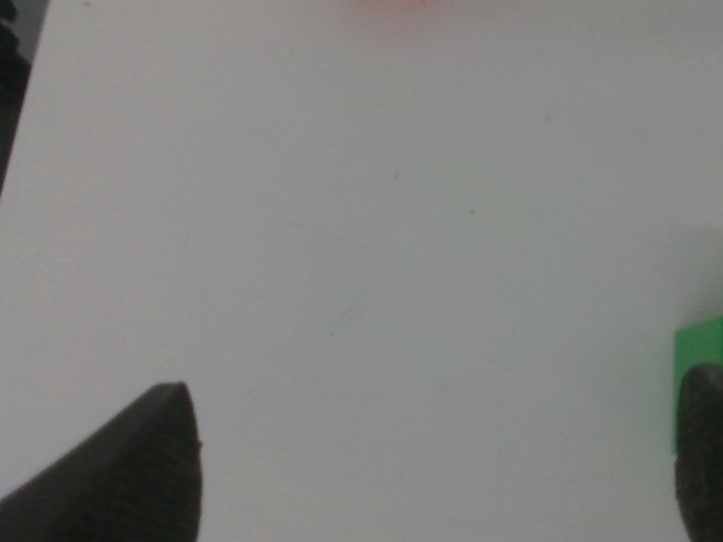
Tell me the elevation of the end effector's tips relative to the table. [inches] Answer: Roughly 8.0 inches.
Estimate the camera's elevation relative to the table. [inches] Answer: Roughly 12.8 inches.
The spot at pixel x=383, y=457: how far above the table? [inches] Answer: Roughly 0.0 inches.
